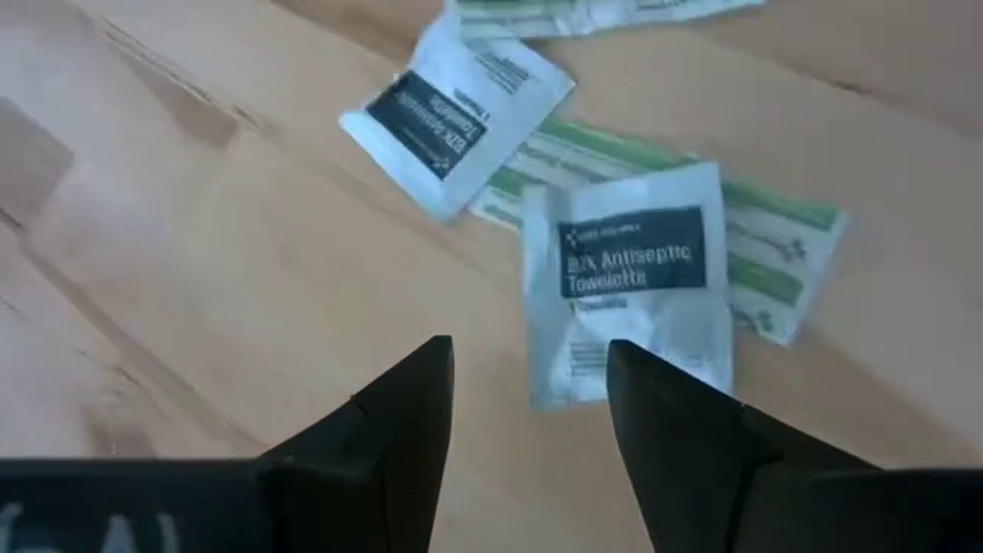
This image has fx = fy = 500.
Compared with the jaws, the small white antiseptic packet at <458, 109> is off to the left.
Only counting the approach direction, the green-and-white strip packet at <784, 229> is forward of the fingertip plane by 2.1 centimeters.
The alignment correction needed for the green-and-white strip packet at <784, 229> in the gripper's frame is 6.0 centimeters to the right and 2.6 centimeters up.
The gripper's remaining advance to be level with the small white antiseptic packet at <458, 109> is 6.2 centimeters.
